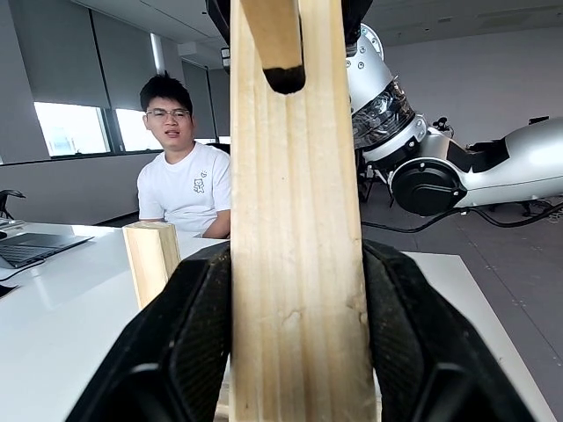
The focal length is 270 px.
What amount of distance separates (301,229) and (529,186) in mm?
290

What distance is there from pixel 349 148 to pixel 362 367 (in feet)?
0.211

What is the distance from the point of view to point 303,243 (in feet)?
0.263

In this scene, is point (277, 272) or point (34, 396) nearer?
point (277, 272)

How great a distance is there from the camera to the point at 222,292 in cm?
7.5

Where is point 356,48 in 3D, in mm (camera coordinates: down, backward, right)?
(-153, -228, 56)

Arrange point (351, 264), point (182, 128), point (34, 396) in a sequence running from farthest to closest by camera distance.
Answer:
point (182, 128), point (34, 396), point (351, 264)

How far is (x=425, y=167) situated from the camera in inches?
10.93

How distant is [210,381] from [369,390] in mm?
42

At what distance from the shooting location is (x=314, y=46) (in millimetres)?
89

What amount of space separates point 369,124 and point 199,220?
957 mm

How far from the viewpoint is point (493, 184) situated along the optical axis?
0.269m

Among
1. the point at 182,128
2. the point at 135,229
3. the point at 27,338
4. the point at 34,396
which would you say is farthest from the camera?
the point at 182,128

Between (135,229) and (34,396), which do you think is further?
(34,396)

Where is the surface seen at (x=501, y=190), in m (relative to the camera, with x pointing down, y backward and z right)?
(-0.039, -0.269, 0.211)

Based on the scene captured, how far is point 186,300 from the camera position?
0.196 ft

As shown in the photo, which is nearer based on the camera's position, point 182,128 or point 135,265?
point 135,265

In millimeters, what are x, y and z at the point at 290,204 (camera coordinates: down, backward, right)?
(-8, -82, 0)

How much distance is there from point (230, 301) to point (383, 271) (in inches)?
1.77

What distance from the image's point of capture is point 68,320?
48.2cm

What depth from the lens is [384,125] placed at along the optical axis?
264 millimetres

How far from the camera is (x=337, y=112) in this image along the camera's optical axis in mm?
86

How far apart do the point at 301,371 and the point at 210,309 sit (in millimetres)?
32
